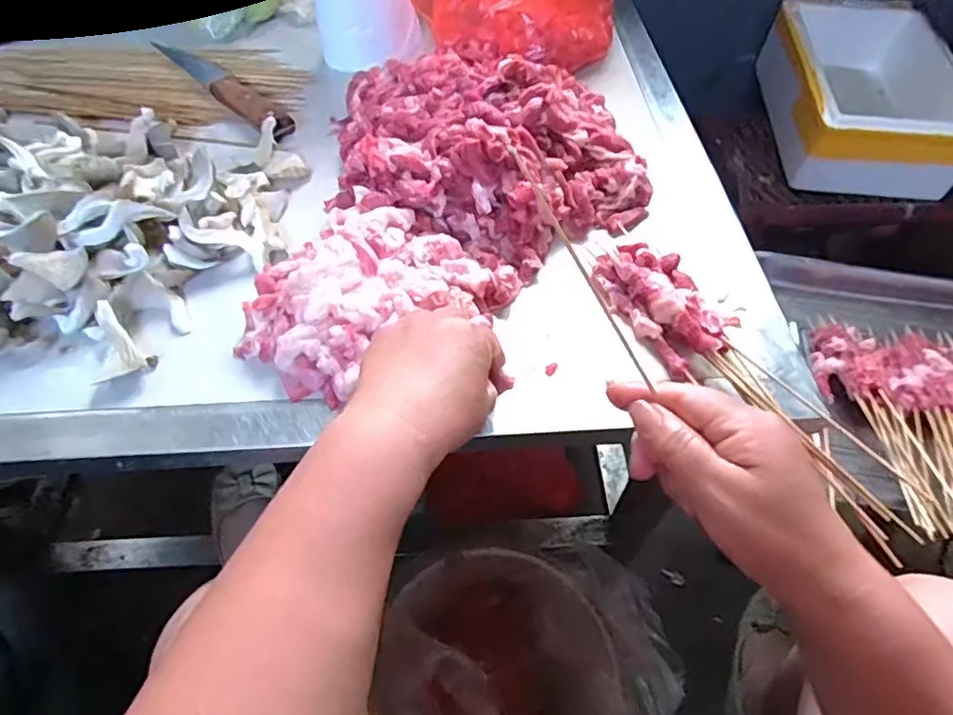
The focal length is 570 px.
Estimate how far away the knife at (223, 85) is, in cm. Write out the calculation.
Edge pixels: (153, 42), (291, 134)
Physical size across the view ≈ 18.1 cm
Size in the image = √((291 - 153)² + (134 - 42)²) = 166 px
Distance from the camera = focal length · physical size / size in the image = 570 · 18.1 / 166 = 62.2 cm
